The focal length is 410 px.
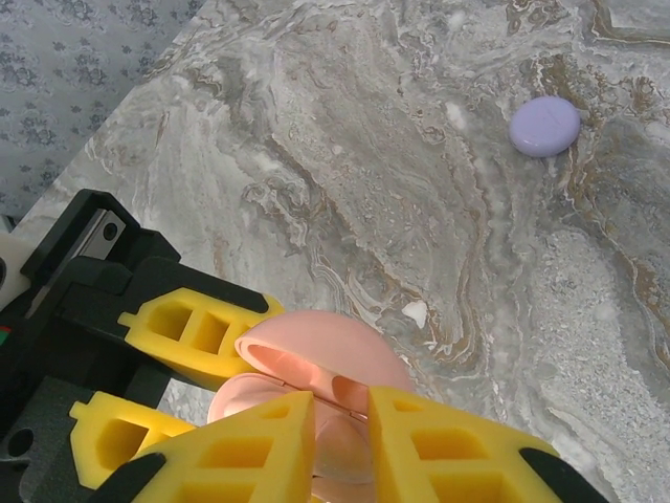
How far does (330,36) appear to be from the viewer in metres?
0.459

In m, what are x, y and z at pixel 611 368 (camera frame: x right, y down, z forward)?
(0.177, 0.075, 0.260)

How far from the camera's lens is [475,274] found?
312 mm

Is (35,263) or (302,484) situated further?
(35,263)

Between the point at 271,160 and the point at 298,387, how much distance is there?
0.358 metres

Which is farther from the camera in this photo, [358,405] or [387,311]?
[387,311]

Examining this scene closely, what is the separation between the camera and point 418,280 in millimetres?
329

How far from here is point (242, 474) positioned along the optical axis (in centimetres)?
5.8

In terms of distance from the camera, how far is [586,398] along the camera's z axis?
260 mm

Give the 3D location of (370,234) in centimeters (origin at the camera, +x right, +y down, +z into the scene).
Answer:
(2.9, -1.6, 35.9)

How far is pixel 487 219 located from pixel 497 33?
0.612 ft

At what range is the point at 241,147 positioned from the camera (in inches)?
17.95

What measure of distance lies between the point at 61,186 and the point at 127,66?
0.204m

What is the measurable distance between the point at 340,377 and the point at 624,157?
0.306 meters

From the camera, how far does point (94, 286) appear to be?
114 millimetres

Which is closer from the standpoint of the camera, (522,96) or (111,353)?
(111,353)

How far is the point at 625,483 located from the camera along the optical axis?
0.786ft

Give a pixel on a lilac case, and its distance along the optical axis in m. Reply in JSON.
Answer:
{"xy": [544, 126], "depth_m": 0.309}
